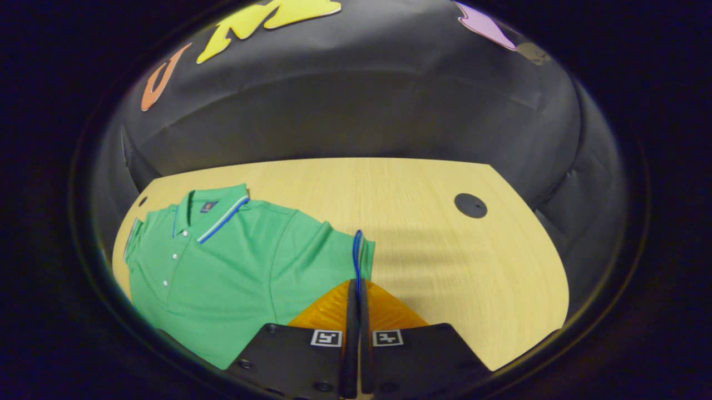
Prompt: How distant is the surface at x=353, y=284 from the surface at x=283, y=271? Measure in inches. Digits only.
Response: 2.8

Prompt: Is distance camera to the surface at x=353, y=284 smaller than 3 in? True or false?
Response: false

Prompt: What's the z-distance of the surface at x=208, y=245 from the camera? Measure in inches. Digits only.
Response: 6.3

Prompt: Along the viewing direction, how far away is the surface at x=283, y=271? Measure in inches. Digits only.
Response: 5.9

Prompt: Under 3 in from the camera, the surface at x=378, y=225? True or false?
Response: false

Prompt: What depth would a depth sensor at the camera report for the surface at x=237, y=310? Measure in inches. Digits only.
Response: 4.1

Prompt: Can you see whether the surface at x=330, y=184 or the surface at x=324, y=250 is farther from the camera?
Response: surface at x=330, y=184

